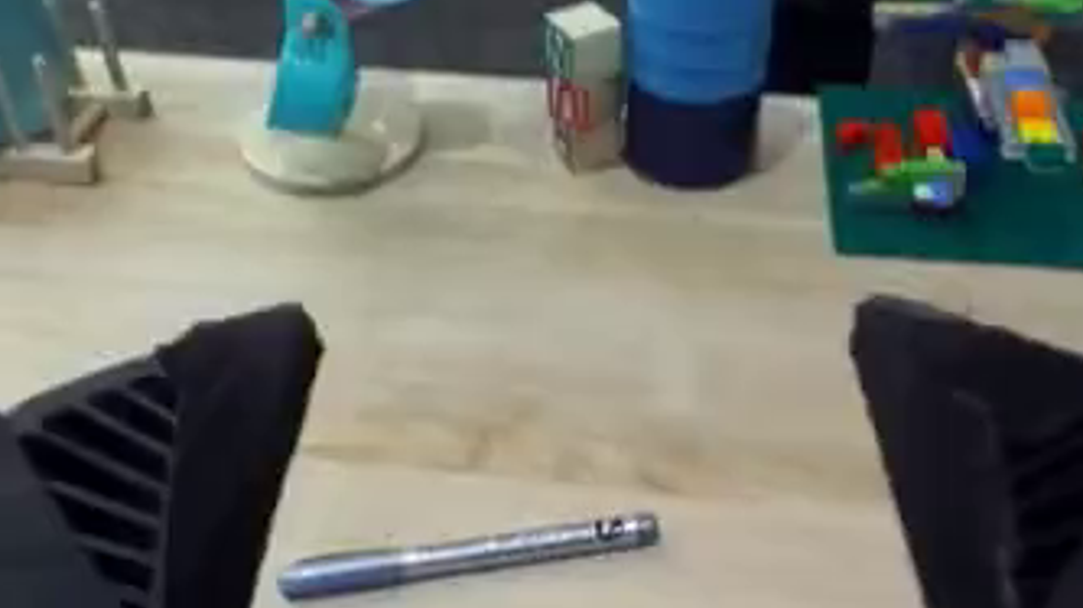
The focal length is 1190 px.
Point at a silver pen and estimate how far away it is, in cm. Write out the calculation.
Pixel: (326, 573)
Edges: (277, 582), (657, 528)
Size in the image = sqrt((657 - 277)^2 + (582 - 528)^2) = 384 px
Real size ≈ 14.1 cm
Depth = focal length * real size / size in the image = 1190 * 14.1 / 384 = 43.7 cm
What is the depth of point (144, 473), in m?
0.144
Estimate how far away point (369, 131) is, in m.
0.663
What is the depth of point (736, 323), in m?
0.554
